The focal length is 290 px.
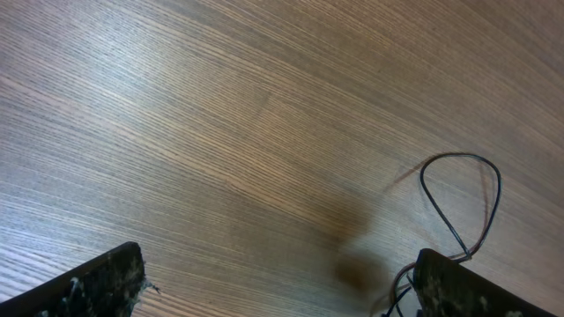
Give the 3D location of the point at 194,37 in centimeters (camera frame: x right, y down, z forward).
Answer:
(-7.9, -10.8, 25.2)

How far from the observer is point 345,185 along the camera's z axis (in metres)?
0.304

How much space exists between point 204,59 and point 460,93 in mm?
278

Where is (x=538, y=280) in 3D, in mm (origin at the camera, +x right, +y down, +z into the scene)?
(350, 166, 389)

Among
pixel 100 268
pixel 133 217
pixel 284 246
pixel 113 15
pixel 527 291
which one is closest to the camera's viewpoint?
pixel 100 268

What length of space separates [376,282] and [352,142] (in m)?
0.169

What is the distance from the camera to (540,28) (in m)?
0.329

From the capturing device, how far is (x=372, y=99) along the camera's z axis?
29.7 cm

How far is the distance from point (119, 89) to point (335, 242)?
0.847 feet

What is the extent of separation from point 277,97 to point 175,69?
94mm

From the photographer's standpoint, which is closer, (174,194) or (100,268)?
(100,268)

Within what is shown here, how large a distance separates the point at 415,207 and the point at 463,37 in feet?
0.638

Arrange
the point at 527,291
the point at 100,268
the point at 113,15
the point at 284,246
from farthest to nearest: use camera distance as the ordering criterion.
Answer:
the point at 527,291, the point at 284,246, the point at 113,15, the point at 100,268

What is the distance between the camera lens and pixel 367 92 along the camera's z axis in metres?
0.295

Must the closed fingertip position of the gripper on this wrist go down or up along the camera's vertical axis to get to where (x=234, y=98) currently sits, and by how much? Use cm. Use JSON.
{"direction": "up", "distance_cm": 9.1}

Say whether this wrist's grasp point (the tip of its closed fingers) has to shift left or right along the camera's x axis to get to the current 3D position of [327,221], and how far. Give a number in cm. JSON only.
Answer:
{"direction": "right", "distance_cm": 4.8}

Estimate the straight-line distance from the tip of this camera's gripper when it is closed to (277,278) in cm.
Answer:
22.8

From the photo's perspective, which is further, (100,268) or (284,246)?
(284,246)

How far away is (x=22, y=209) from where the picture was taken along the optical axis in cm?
24.2

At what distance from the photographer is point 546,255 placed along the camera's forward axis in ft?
1.264

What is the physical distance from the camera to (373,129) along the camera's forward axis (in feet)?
0.991

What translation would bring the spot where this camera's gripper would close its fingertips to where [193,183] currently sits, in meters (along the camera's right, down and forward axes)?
(-0.084, -0.011, 0.175)

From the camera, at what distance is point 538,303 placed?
15.54 inches

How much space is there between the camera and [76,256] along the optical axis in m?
0.257

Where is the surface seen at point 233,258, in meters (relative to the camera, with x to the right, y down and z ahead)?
(-0.050, 0.101, 0.290)

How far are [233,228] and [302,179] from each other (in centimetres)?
8.5
